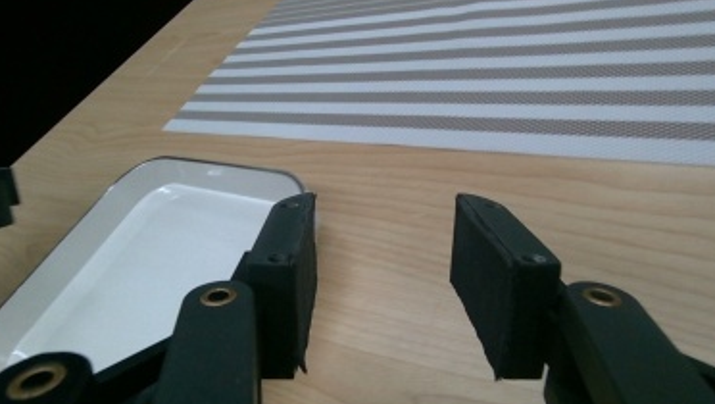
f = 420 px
I'm trying to figure out if the point at [125, 77] or the point at [68, 295] is closer to the camera. Which? -> the point at [68, 295]
In terms of distance to the camera, which is greater: the point at [156, 120] or the tray at [125, 260]? -> the point at [156, 120]
In terms of distance from the camera, does the point at [398, 397] exceed the point at [683, 141]? -> no
Who's closer to the camera, the point at [18, 235] or the point at [233, 260]? -> the point at [233, 260]
